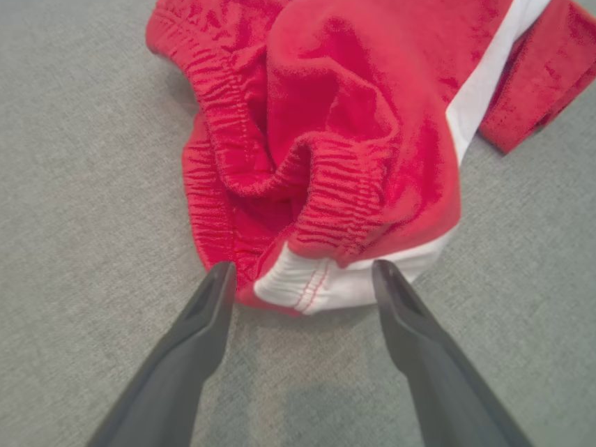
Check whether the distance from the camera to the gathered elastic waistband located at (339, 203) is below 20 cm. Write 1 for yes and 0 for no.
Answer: 1
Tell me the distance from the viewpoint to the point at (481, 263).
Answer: 15 cm.
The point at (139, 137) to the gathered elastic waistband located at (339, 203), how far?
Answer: 12 cm.
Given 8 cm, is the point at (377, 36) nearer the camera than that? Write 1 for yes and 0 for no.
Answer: 0
